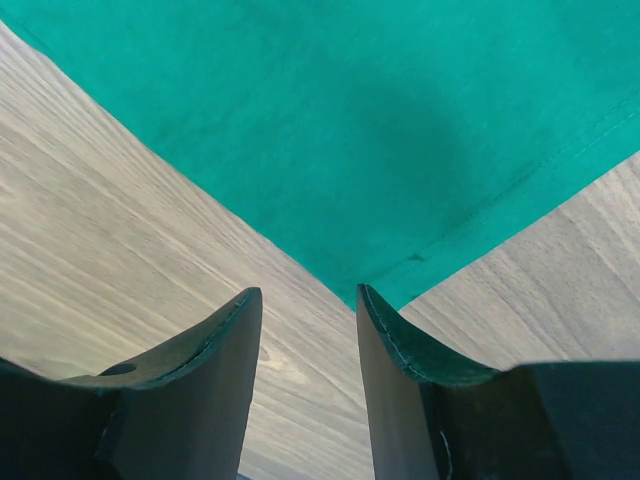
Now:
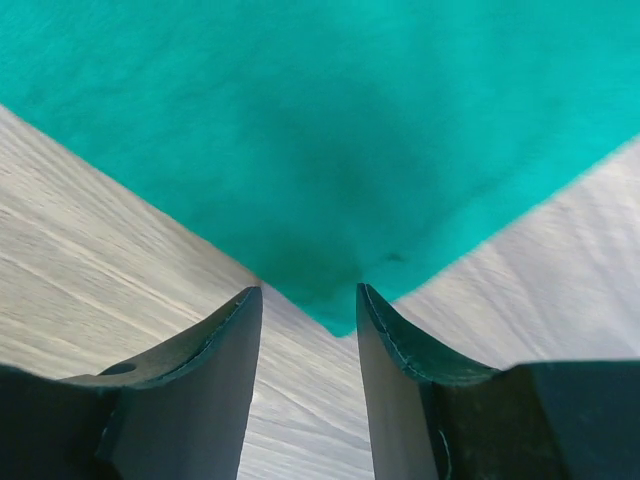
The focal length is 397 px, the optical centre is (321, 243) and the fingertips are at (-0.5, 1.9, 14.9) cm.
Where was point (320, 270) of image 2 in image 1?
[356, 266]
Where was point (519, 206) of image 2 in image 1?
[527, 217]
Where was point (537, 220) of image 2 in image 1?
[546, 231]
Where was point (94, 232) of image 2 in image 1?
[189, 231]
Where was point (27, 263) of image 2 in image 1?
[143, 253]
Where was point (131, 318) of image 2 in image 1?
[209, 300]
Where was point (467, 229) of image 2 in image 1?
[480, 236]
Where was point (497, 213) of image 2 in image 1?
[507, 222]
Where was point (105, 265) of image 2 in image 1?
[195, 257]
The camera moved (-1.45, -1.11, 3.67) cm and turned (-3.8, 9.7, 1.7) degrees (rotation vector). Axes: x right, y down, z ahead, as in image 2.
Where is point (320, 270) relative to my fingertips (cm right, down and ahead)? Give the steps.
In image 1: (356, 266)
Lens distortion: small
With the camera's turn undone = (356, 266) rotated by (3.8, -9.7, -1.7) degrees = (289, 240)
Disparity in x = 289 - 320 = -31 px
Pixels from centre = 289 - 321 = -32 px
Depth = (focal length * move right - pixels from centre * move ahead) / disparity = (397 * (-1.45) - (-32) * 3.67) / (-31) = (-575.65 - (-117.44)) / (-31) = -458.21 / (-31) = 14.8 cm
Right of the camera = (x - centre x) * depth / focal length = (320 - 321) * 14.8 / 397 = 0.0 cm
Down from the camera = (y - centre y) * depth / focal length = (270 - 243) * 14.8 / 397 = 1.0 cm
Offset = (right, down, depth) - fingertips = (0.0, 1.0, 14.8) - (-0.5, 1.9, 14.9) = (0.5, -0.9, -0.1) cm
Is that point where the fingertips would close? maybe
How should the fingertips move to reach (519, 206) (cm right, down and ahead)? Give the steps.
In image 1: (527, 217)
Lens distortion: small
With the camera's turn undone = (527, 217) rotated by (3.8, -9.7, -1.7) degrees = (448, 188)
Disparity in x = 448 - 519 = -71 px
Pixels from centre = 448 - 321 = 127 px
Depth = (focal length * move right - pixels from centre * move ahead) / disparity = (397 * (-1.45) - 127 * 3.67) / (-71) = (-575.65 - 466.09) / (-71) = -1041.74 / (-71) = 14.7 cm
Right of the camera = (x - centre x) * depth / focal length = (519 - 321) * 14.7 / 397 = 7.3 cm
Down from the camera = (y - centre y) * depth / focal length = (206 - 243) * 14.7 / 397 = -1.4 cm
Offset = (right, down, depth) - fingertips = (7.3, -1.4, 14.7) - (-0.5, 1.9, 14.9) = (7.8, -3.3, -0.2) cm
Is that point where the fingertips would close? no
